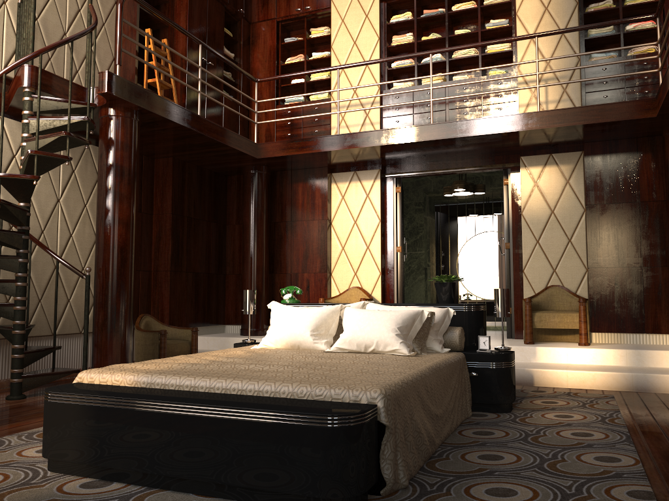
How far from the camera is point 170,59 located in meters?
5.88

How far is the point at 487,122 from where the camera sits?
5343mm

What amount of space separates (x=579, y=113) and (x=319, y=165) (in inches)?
109

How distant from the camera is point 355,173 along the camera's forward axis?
661 cm

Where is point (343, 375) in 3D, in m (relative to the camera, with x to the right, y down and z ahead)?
(0.04, 0.52, 2.41)

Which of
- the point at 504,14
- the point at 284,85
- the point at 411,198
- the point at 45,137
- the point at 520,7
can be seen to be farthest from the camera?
the point at 411,198

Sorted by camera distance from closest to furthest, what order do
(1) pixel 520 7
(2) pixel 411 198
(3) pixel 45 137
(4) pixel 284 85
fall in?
(3) pixel 45 137 < (1) pixel 520 7 < (4) pixel 284 85 < (2) pixel 411 198

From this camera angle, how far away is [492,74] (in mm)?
6250

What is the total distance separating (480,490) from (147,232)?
4.88 meters

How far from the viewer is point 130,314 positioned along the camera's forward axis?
4.53 meters

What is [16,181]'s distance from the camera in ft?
12.5

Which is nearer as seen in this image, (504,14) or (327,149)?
(327,149)

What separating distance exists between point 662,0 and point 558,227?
213 centimetres

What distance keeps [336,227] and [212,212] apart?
1.49 metres

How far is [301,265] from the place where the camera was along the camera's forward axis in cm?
668

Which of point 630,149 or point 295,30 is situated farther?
point 295,30

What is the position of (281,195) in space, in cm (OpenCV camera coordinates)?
(-62, -65, 684)

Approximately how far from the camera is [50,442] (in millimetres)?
2289

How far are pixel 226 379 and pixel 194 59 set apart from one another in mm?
4852

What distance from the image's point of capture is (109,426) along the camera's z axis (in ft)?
7.17

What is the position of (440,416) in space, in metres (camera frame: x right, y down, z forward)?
(0.51, 0.80, 2.78)

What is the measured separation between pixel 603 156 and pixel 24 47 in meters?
5.13
